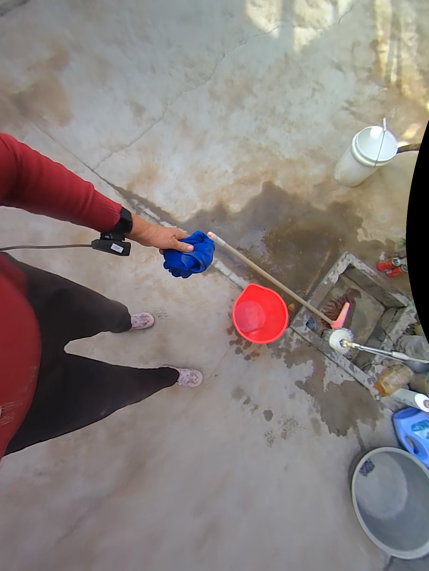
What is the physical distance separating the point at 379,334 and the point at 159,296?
138.5 centimetres

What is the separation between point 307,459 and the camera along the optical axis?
105.5 cm

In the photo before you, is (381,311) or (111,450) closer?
(111,450)

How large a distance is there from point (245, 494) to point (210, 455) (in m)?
0.263

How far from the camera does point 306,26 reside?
1539 mm

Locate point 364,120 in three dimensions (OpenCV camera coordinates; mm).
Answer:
(1137, -1256, 1506)

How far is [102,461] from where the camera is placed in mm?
1030

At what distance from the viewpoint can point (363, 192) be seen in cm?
140.8

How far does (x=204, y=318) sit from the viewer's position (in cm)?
119.1

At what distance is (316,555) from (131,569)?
89.3 centimetres

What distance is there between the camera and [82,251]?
4.061 ft

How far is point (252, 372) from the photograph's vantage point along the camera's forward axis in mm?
1142

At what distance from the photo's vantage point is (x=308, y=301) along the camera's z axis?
1204 mm

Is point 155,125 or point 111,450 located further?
point 155,125

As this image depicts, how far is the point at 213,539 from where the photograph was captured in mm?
1005

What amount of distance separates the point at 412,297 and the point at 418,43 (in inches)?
81.78

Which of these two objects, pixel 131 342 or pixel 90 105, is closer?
pixel 131 342

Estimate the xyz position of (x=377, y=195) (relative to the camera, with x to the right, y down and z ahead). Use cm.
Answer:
(116.0, -64.3, 140.9)

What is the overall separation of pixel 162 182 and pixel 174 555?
6.957 feet

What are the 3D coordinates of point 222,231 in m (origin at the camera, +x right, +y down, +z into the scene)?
(0.057, -0.368, 1.356)

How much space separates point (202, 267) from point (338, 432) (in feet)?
4.054
